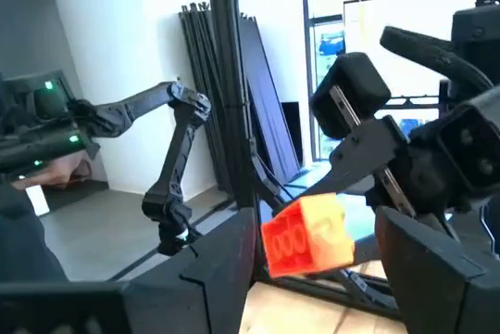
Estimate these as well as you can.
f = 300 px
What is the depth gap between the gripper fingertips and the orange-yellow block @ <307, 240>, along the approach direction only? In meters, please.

0.018 meters.

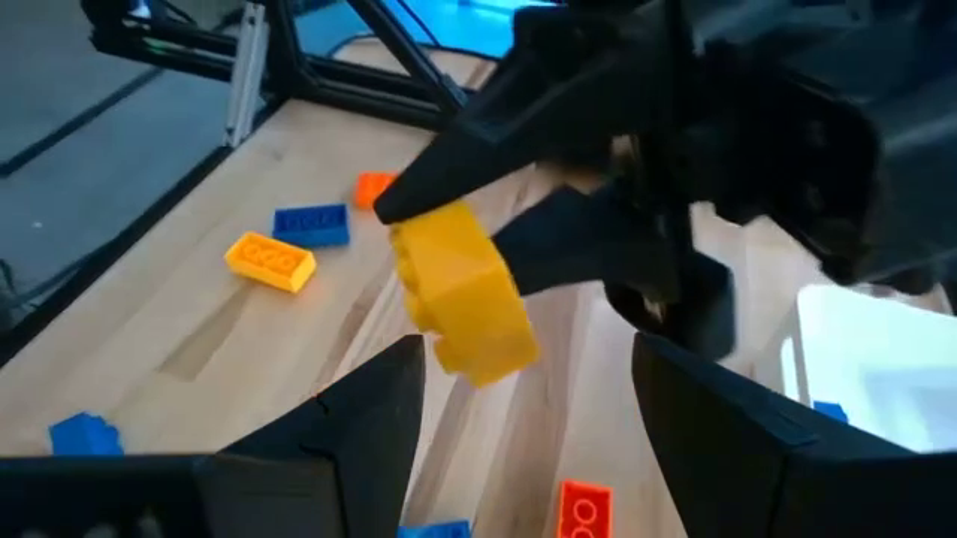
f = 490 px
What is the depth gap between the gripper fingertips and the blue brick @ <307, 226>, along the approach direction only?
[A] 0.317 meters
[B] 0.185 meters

[A]

